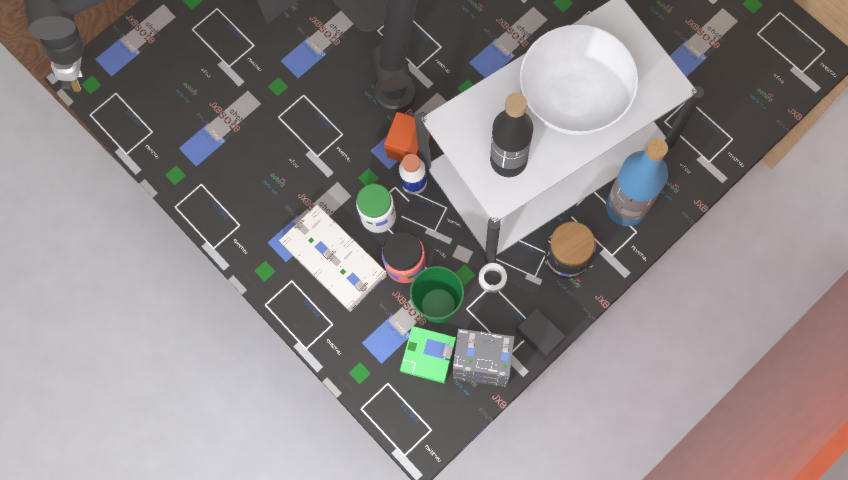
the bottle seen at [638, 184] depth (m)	1.6
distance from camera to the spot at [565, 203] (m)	1.8
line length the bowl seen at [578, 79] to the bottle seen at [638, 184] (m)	0.2
